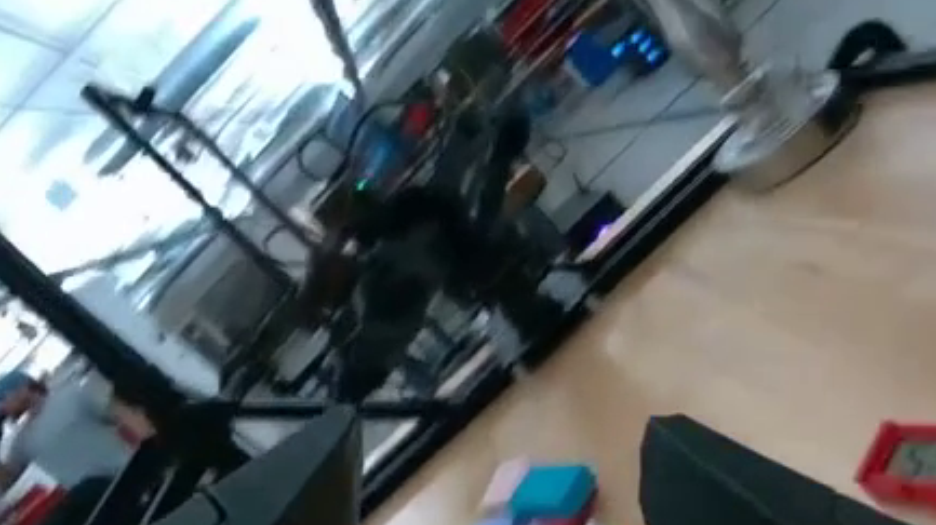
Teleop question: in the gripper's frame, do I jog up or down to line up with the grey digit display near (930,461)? Down.
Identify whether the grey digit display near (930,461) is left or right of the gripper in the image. Right.
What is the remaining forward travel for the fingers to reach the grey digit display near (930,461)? 15.4 centimetres.
